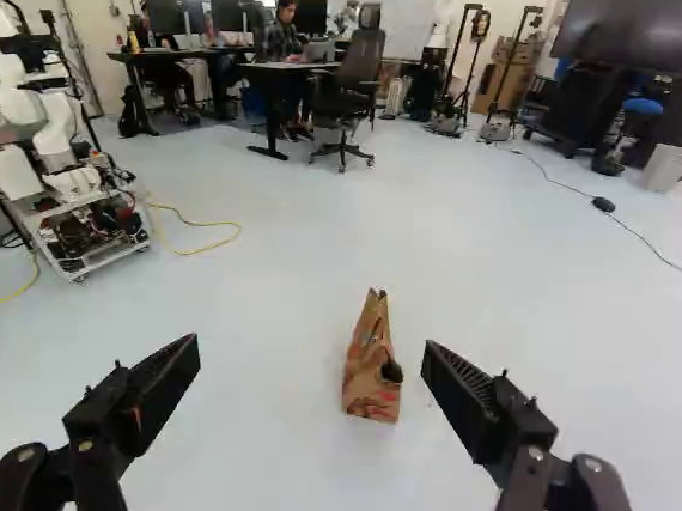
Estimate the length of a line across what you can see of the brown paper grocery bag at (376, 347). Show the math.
Actual size: about 41.7 cm
Edges: (369, 417), (382, 290)
Apparent size = sqrt((382 - 369)^2 + (417 - 290)^2) = 128 px
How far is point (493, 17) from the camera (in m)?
4.69
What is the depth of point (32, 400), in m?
0.96
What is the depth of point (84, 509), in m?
0.08
